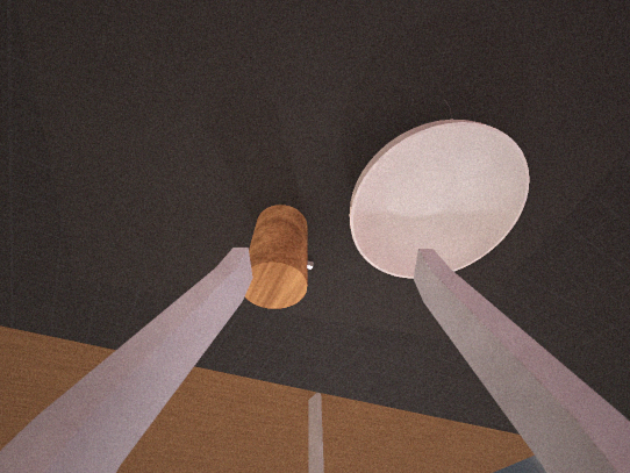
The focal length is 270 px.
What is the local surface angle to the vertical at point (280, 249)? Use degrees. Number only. 0
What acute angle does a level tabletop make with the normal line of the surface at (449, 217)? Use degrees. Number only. 64
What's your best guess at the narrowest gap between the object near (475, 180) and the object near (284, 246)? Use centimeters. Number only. 4.4
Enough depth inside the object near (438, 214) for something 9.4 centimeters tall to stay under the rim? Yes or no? no
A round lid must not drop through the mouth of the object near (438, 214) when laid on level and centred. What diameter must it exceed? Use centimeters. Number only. 14.9
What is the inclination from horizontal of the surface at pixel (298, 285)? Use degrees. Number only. 0
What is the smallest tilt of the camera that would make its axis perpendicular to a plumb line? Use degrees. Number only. 54
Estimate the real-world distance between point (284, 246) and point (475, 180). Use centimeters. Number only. 19.3
